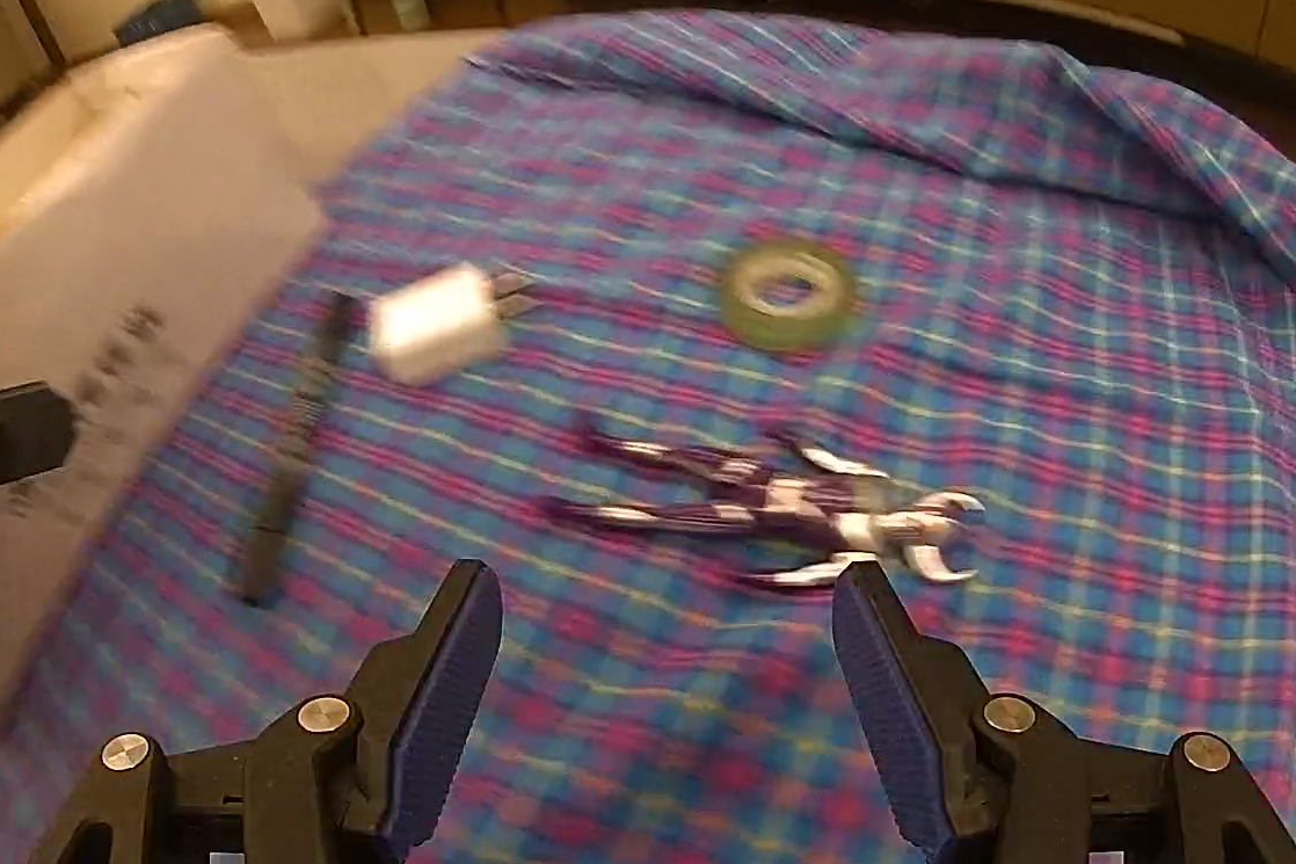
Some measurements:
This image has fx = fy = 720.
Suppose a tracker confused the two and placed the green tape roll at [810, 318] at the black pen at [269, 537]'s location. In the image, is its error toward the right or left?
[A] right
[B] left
B
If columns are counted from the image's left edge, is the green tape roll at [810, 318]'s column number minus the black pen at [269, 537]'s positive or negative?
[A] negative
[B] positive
B
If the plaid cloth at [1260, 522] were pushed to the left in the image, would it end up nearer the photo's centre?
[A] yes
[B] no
A
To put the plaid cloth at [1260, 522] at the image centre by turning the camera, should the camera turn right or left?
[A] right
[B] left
A
